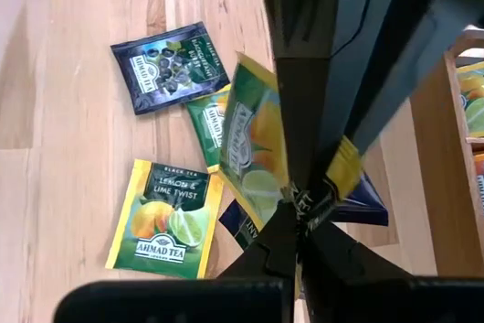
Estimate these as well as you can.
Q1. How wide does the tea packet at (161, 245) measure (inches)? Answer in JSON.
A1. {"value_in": 2.6}

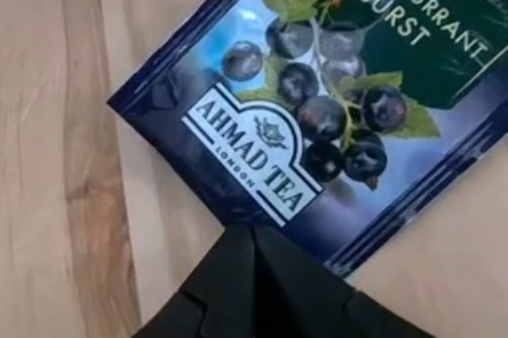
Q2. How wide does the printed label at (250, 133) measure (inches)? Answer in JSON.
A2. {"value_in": 0.7}

